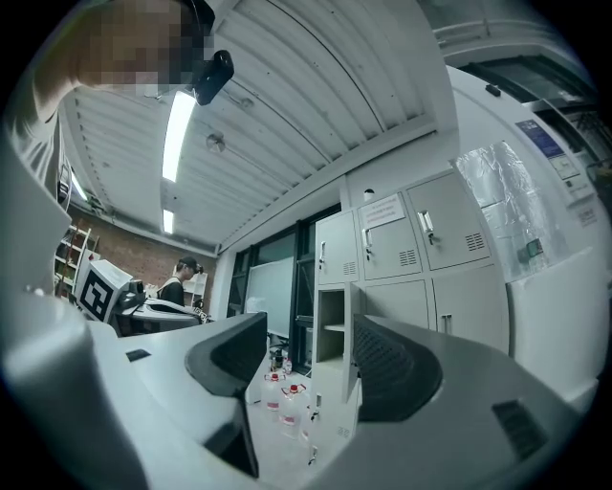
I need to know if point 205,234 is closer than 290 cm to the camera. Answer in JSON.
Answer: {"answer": false}
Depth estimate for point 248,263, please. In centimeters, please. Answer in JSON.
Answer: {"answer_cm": 336.6}
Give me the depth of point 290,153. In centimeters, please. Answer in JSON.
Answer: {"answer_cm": 157.9}
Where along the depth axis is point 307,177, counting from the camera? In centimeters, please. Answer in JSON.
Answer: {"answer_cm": 193.4}
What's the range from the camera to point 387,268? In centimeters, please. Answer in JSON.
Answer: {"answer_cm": 60.1}
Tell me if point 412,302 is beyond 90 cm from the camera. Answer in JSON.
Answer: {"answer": false}
